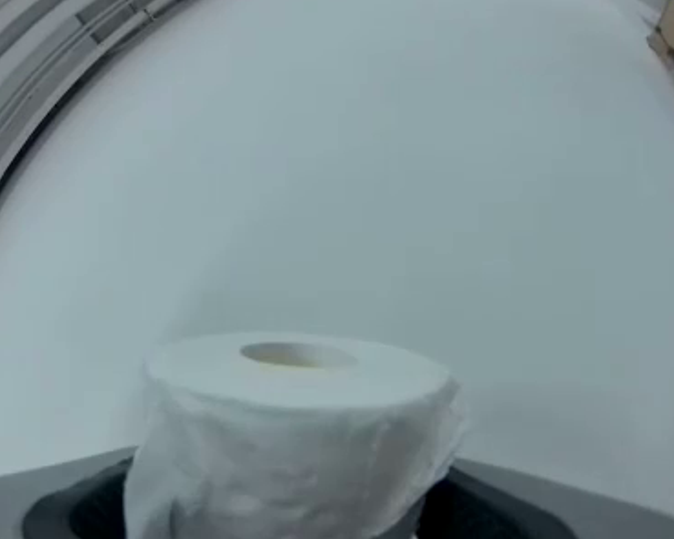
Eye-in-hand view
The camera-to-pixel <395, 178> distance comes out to 0.32 m.
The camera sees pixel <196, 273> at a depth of 0.31 m.
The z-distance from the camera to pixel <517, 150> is 0.32 m.
